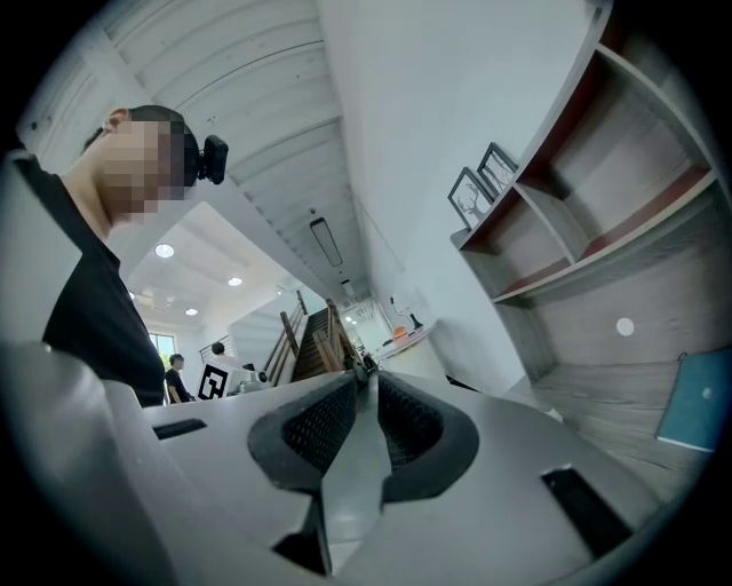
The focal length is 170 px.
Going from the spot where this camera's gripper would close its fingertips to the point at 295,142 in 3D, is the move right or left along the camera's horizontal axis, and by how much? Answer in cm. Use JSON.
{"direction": "left", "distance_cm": 64.4}

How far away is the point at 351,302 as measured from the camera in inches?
217.23

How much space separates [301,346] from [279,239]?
11.006 feet

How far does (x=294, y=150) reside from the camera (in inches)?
51.09

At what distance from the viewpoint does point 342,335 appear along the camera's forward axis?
4213 millimetres

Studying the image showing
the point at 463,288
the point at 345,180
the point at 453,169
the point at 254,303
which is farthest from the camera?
the point at 254,303

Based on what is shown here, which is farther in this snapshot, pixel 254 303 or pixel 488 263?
pixel 254 303

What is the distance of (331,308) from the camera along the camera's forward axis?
4.566 meters

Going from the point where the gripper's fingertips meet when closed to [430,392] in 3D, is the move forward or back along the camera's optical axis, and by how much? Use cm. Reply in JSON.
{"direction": "back", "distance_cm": 3.5}

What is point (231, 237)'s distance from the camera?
7.629 ft

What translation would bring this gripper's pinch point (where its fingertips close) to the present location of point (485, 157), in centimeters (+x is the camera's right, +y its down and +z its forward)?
(36.2, -45.2, 27.3)

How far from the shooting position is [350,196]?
2.157m

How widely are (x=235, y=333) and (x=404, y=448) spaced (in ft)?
11.802

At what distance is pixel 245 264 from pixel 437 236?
3.607 m

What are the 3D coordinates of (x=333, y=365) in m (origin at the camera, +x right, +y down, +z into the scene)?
(-0.472, 1.065, 2.315)

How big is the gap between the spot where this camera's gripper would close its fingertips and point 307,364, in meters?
4.339

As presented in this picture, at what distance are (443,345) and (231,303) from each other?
452.7 cm

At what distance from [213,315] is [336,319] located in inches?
124.08

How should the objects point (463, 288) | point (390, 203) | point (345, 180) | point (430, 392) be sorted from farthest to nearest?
point (345, 180)
point (390, 203)
point (463, 288)
point (430, 392)

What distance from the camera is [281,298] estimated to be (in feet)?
16.378

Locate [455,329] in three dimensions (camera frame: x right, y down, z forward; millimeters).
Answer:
(640, 277, 1147)

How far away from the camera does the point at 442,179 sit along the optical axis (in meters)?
0.622

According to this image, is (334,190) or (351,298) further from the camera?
(351,298)

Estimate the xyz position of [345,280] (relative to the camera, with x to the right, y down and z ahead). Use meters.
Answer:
(-0.556, -0.258, 4.602)

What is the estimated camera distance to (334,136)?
1.335 metres

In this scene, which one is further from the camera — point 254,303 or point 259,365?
point 254,303

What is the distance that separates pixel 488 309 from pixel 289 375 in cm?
404.4
